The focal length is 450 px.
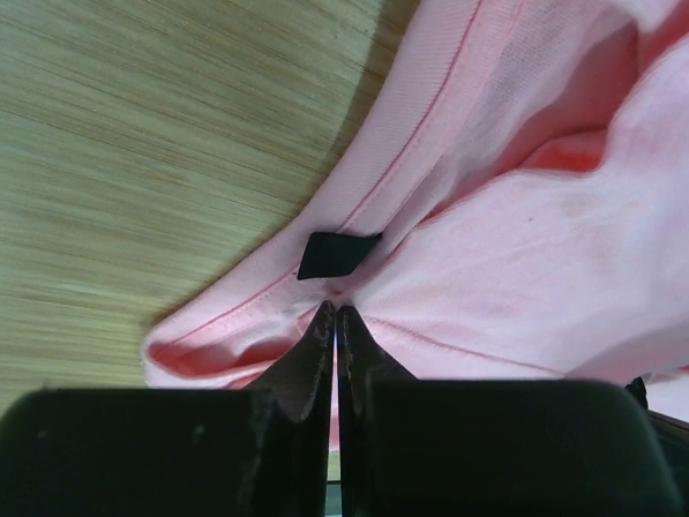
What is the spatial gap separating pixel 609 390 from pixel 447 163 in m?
0.081

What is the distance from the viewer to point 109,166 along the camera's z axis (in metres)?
0.097

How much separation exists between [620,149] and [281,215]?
0.276 feet

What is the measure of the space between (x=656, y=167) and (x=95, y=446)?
0.133 meters

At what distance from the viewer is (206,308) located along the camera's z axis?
141 millimetres

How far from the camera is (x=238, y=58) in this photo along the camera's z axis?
0.272 feet

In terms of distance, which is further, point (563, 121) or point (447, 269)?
point (447, 269)

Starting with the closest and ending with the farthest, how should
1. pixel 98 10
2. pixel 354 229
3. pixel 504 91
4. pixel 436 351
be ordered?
pixel 98 10, pixel 504 91, pixel 354 229, pixel 436 351

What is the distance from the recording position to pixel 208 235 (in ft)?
0.388

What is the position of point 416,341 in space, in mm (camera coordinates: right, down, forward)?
(28, 32, 174)

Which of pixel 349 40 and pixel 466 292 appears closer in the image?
pixel 349 40

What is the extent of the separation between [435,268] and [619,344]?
12.6 cm

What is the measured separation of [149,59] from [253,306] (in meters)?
0.079

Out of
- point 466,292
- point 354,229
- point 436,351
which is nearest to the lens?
point 354,229

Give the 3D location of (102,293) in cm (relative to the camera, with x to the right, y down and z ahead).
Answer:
(-7.0, 1.0, 13.0)

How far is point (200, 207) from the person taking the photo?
0.110 metres

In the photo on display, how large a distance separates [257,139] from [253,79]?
0.014m

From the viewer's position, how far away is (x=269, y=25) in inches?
3.12

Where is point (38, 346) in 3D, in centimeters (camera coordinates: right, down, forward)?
(-9.9, 2.9, 14.6)

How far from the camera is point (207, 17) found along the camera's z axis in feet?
0.251

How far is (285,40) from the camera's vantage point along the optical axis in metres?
0.082

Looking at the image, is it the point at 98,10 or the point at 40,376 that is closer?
the point at 98,10

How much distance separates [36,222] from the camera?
0.105 m
